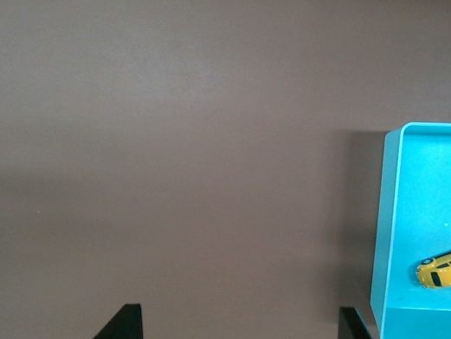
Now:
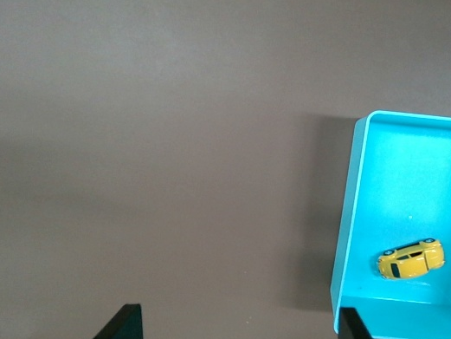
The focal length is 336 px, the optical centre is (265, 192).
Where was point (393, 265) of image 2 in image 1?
[433, 274]
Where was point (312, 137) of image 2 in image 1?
[344, 152]
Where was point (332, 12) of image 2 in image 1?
[356, 33]
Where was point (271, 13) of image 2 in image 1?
[297, 38]
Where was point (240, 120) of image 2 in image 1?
[272, 140]
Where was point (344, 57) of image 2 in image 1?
[370, 74]
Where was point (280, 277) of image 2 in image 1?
[320, 292]
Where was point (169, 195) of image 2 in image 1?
[207, 217]
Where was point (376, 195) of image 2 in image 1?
[410, 205]
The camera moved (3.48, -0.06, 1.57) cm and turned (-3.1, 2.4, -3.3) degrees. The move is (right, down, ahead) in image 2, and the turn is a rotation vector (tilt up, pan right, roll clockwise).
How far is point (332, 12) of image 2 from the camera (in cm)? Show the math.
Same point in image 1: (356, 33)
Lens distortion: small
Without the rotation = (356, 33) rotated by (3.1, -2.4, 3.3) degrees = (353, 17)
Parallax in x = 353 − 332 = 21 px
Pixels from centre = 353 − 265 = 88 px
Depth = (focal length × move right − pixels from centre × move ahead) / parallax = (336 × 3.48 − 88 × 1.57) / 21 = (1169.28 − 138.16) / 21 = 1031.12 / 21 = 49.1 cm
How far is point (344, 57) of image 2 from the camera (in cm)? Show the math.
Same point in image 1: (370, 74)
Lens distortion: small
Without the rotation = (370, 74) rotated by (3.1, -2.4, 3.3) degrees = (364, 61)
Parallax in x = 364 − 344 = 20 px
Pixels from centre = 364 − 265 = 99 px
Depth = (focal length × move right − pixels from centre × move ahead) / parallax = (336 × 3.48 − 99 × 1.57) / 20 = (1169.28 − 155.43) / 20 = 1013.85 / 20 = 50.7 cm
